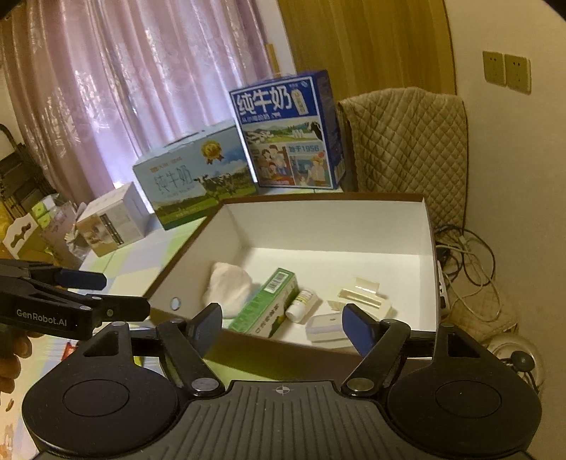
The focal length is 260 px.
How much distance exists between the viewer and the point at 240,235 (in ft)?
1.686

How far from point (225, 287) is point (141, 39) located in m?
1.533

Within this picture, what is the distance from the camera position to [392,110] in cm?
60.4

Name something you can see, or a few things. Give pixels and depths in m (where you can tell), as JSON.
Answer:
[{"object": "small white bottle", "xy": [301, 304], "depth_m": 0.364}, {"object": "green carton", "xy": [268, 306], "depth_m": 0.337}, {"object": "cream hair clip", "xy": [364, 295], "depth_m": 0.341}, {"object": "cream cloth", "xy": [228, 285], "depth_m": 0.406}, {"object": "clear lidded container", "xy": [325, 327]}]

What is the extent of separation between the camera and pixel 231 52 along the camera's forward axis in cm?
113.8

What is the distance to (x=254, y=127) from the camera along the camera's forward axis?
601 millimetres

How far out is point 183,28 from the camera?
1.013 metres

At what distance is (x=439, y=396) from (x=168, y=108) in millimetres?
1656

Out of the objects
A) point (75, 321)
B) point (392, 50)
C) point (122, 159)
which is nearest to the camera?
point (75, 321)

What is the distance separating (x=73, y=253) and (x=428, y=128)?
1.577m

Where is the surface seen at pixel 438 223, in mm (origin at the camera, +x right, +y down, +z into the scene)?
(536, -75, 792)

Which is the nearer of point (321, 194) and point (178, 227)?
point (321, 194)

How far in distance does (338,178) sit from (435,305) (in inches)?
17.98

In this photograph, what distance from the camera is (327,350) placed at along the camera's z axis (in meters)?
0.200

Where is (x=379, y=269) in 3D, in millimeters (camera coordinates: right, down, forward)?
(157, 39, 405)

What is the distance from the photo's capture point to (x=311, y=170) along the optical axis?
61.5 cm

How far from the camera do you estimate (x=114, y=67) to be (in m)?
1.041

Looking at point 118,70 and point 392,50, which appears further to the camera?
point 118,70
